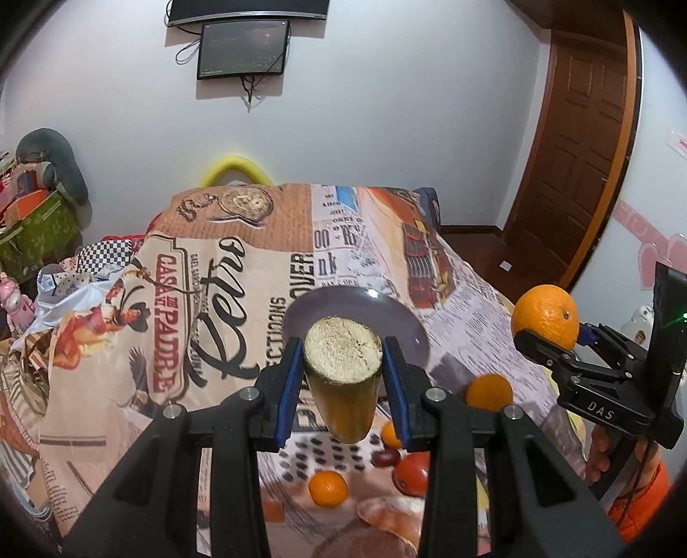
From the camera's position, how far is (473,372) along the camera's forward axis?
0.32 m

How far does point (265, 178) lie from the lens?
1240 mm

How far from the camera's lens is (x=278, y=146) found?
45.96 inches

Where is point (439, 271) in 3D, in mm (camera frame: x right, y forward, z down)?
(184, 493, -9)

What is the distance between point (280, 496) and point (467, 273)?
0.51 m

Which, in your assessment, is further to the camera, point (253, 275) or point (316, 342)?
point (253, 275)

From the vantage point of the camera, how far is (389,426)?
23.2cm

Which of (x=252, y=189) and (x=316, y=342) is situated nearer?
(x=316, y=342)

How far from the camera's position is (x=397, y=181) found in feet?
4.97

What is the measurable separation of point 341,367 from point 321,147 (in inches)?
52.84

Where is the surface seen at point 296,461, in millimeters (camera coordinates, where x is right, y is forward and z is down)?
(-46, 204, 176)

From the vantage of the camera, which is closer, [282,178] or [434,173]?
[282,178]

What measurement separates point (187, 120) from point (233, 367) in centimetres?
121.1

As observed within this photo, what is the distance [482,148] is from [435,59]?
0.74 meters

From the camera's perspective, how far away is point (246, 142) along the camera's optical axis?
1097mm

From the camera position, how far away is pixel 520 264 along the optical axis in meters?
1.76

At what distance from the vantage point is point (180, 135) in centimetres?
94.5

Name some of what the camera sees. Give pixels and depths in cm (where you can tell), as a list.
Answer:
- yellow-green sugarcane stick (343, 377): 9.8 cm
- table (241, 275): 40.3 cm
- wooden door (574, 164)
- dark purple plate (400, 322): 36.8 cm
- dark grape (384, 459): 20.7 cm
